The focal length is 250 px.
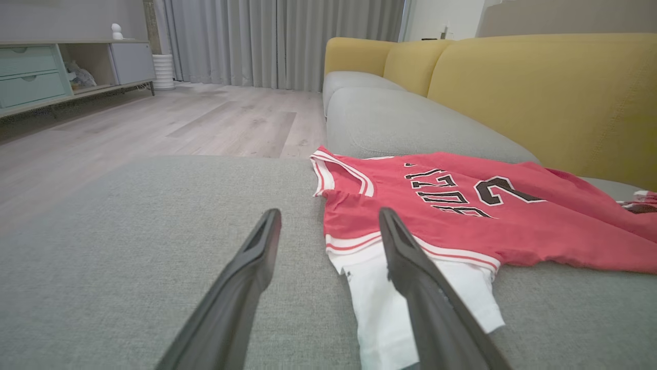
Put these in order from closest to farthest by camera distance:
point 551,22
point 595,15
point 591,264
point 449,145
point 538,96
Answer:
point 591,264 < point 449,145 < point 538,96 < point 595,15 < point 551,22

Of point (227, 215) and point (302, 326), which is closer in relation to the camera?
point (302, 326)

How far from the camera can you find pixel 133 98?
2.277 meters

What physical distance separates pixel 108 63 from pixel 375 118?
7.665 ft

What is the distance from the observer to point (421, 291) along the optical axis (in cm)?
7.3

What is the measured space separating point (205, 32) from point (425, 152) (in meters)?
3.587

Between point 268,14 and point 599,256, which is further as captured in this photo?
point 268,14

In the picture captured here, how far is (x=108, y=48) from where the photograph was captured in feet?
6.048

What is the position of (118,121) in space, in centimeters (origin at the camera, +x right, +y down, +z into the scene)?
(-146.7, -53.0, 169.7)

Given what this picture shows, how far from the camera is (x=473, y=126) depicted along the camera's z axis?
0.828 m

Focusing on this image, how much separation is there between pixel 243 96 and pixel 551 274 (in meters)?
3.007

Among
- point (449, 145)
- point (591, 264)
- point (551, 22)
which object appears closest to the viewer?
point (591, 264)

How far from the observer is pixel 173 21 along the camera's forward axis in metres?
2.991

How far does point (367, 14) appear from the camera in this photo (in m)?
3.043

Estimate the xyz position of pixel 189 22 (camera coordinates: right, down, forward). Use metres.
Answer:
(-1.728, -2.149, 3.002)

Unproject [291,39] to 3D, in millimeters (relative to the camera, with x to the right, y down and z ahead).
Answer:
(-474, -2000, 3146)

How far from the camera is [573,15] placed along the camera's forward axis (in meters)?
0.939

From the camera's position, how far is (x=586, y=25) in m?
0.885

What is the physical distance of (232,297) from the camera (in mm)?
66

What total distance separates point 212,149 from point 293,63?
241.8cm

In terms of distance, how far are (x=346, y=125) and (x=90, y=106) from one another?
239.0 cm

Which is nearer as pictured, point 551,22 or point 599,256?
point 599,256

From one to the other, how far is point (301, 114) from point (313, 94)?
1174mm
